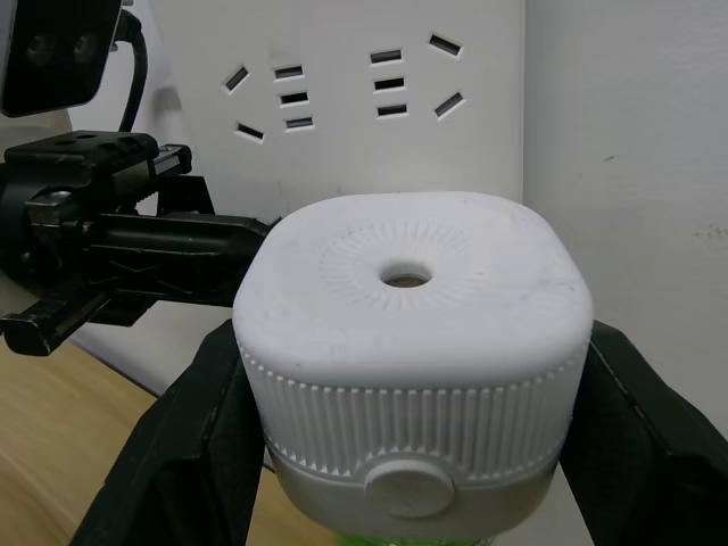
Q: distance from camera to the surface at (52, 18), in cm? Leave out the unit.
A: 11
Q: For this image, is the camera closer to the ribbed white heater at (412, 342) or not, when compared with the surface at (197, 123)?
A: yes
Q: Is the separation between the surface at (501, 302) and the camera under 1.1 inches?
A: no
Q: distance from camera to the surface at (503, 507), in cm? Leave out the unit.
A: 7
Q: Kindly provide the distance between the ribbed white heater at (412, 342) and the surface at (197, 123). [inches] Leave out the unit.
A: 3
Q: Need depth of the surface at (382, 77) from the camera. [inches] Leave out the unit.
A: 4
